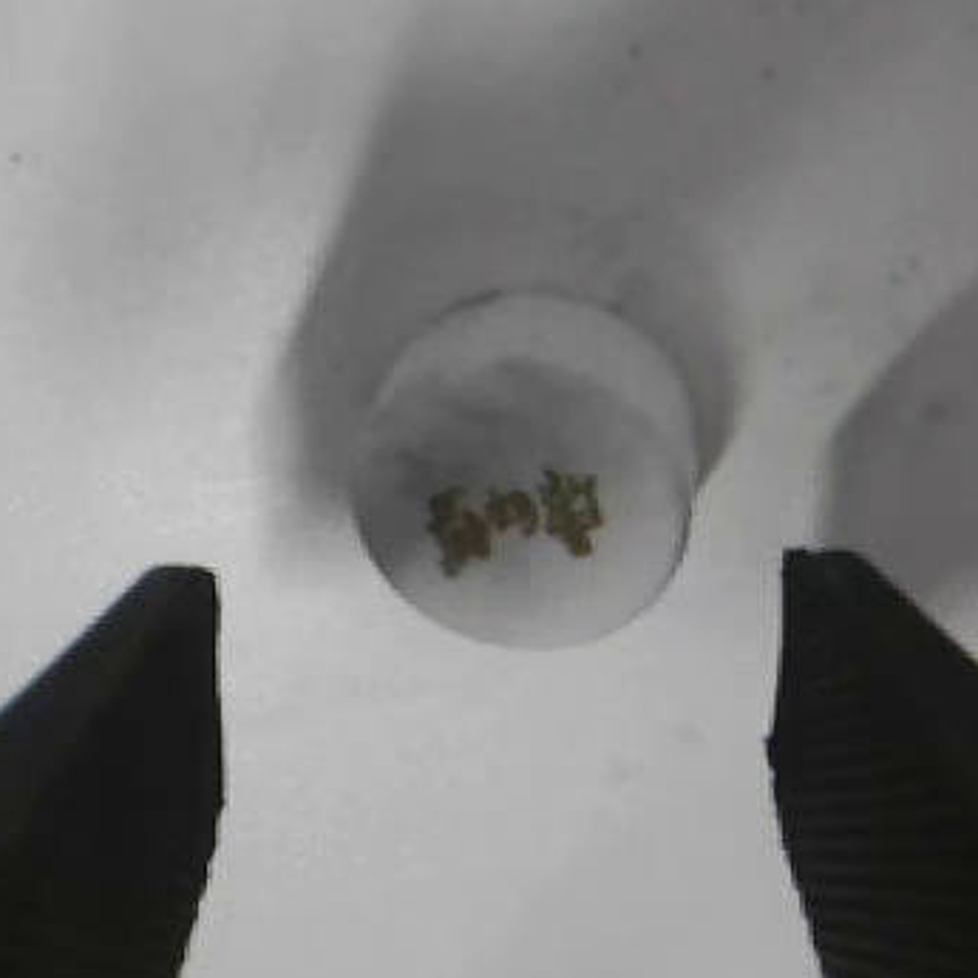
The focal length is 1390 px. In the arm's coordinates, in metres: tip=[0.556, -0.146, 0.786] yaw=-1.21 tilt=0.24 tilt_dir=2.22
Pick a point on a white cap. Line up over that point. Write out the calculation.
White cap: pixel (525, 471)
Spot straight below the gripper: (517, 612)
Error right in the image: about 0.002 m
Error up in the image: about 0.023 m
Image right, in the arm's axes = (cos(yaw), sin(yaw)) = (cos(-1.21), sin(-1.21)) = (0.353, -0.936)
Image up, in the arm's axes = (-sin(yaw), cos(yaw)) = (0.936, 0.353)
Move = error right * image right + error up * image up = 0.002 * (0.353, -0.936) + 0.023 * (0.936, 0.353) = (0.022, 0.006) m
New position = tip + move = (0.556, -0.146) + (0.022, 0.006) = (0.578, -0.140) m
Distance to move = sqrt(0.022^2 + 0.006^2) = 0.023 m
Lined up before moving (within 0.02 m)? 0.023 >= 0.02, so no
